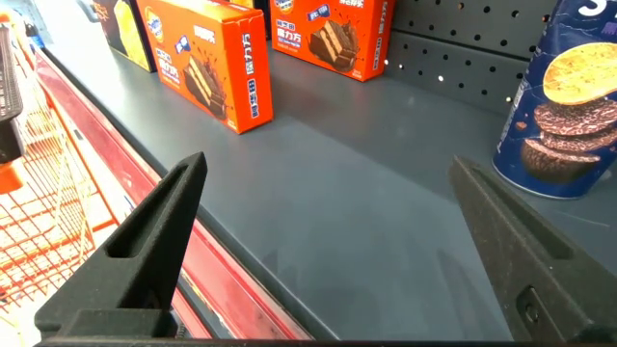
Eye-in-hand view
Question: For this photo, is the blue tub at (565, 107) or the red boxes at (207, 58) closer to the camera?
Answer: the blue tub

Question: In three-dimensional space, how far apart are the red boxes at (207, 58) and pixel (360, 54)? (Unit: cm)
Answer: 19.4 cm

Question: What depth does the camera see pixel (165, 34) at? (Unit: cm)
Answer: 33.1 cm

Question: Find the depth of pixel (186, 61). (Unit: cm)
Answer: 32.4 cm

